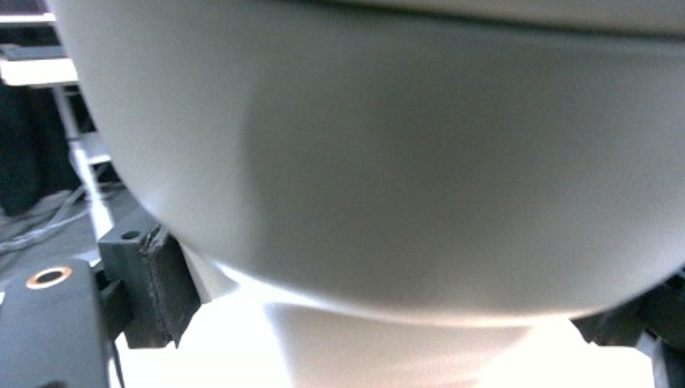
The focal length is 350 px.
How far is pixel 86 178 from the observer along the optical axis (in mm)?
1574

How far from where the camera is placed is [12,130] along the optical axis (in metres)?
1.486

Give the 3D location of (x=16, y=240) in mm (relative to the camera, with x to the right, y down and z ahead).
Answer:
(-1423, 200, 1520)

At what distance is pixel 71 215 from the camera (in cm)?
168.3

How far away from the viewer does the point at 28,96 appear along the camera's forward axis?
1510mm

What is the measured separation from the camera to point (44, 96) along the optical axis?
1517 millimetres

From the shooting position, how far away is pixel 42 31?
1445 mm

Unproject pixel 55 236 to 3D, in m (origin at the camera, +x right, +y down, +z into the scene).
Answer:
(-1.289, 0.191, 1.561)

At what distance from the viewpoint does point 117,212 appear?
65.78 inches

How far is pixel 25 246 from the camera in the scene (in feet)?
4.920

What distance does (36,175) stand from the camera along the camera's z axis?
5.403 feet

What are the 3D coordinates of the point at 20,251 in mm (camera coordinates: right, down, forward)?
(-1367, 242, 1475)
